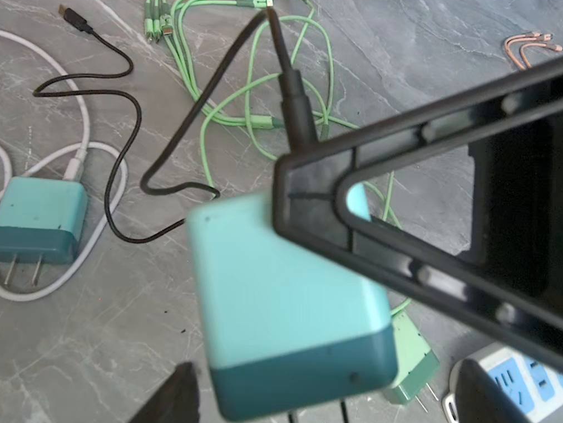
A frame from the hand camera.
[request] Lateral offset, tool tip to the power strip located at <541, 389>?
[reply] right: 0.159 m
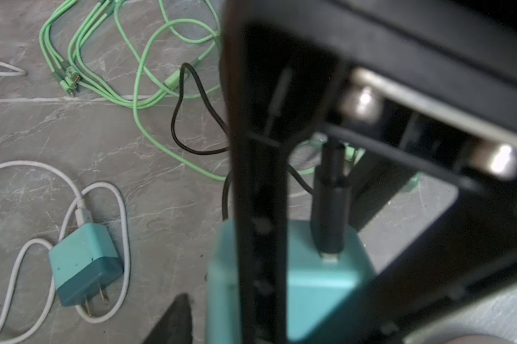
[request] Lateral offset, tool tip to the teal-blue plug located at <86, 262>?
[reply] left: 0.142 m
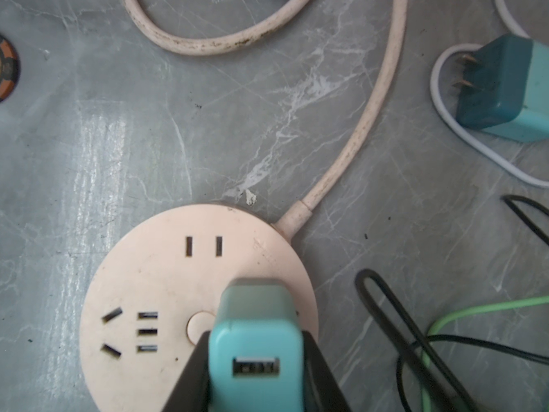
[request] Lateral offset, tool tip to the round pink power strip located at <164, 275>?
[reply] left: 0.040 m
